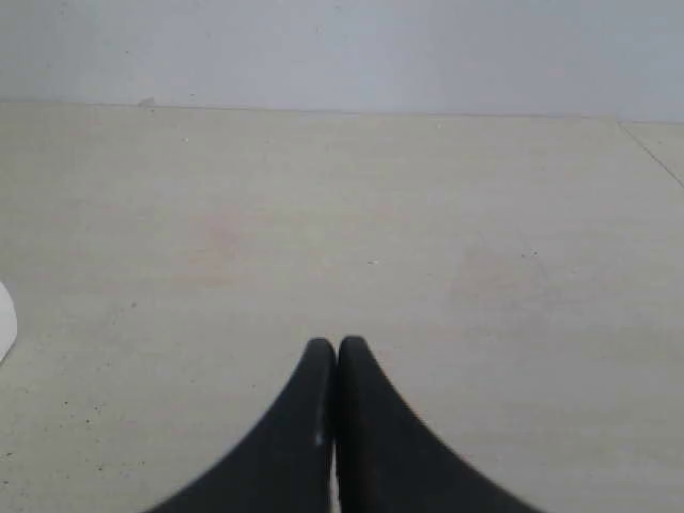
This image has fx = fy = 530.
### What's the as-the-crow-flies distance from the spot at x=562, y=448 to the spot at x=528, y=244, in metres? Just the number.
0.191

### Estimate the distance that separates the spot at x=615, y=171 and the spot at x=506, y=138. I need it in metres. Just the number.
0.119

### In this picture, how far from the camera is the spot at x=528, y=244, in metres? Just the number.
0.447

